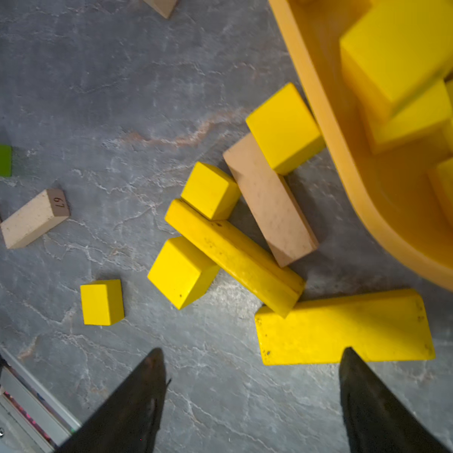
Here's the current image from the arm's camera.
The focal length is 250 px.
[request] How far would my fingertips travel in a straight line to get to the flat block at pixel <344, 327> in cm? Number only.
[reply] 6.6
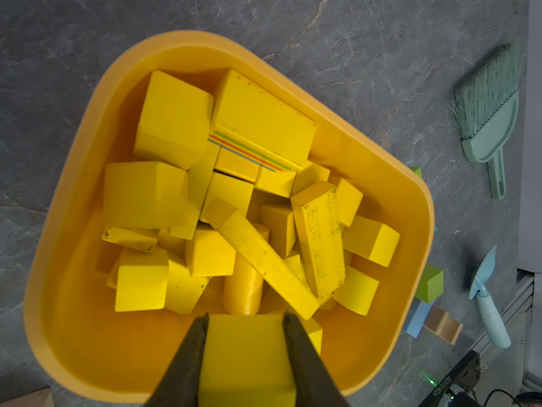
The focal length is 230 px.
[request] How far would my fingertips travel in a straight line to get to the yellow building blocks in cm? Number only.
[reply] 7.0
